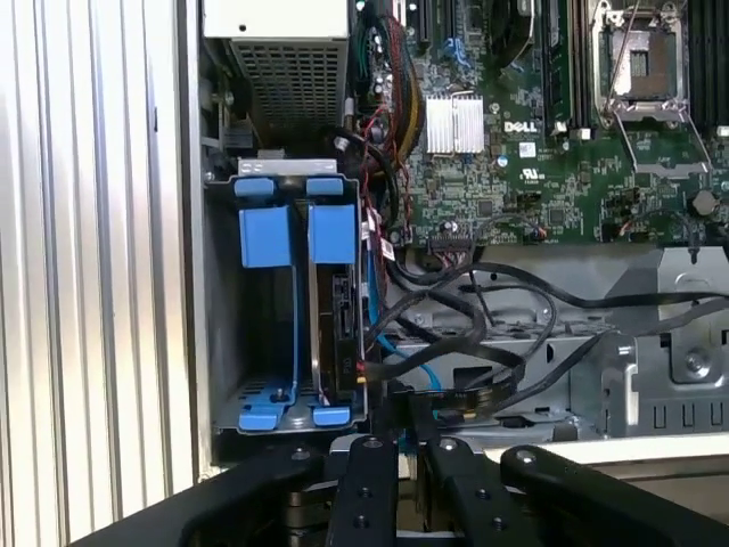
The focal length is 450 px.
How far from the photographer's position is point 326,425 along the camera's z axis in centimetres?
20.1

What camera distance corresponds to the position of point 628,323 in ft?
0.986

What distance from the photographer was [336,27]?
0.642ft

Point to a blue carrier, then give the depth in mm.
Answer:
[338,320], 209 mm

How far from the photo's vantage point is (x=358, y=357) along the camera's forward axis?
204mm

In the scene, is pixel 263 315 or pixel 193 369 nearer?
pixel 193 369

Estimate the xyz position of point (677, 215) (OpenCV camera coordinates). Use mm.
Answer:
(255, -52, 363)

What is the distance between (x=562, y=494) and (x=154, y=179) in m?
0.350

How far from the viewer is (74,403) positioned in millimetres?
339

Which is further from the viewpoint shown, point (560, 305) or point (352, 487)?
point (560, 305)

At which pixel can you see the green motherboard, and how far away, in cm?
(513, 149), 35.2 cm

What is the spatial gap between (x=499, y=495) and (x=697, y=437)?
18.3 centimetres

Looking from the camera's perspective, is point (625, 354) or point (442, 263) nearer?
point (625, 354)

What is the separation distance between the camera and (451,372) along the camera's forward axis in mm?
267

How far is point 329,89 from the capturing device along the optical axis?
25.0cm

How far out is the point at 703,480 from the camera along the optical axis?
20.6 cm

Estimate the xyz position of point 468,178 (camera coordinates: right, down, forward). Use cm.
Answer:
(8.1, -7.8, 34.8)

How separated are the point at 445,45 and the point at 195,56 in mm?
215

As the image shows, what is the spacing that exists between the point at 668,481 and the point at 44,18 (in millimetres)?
498
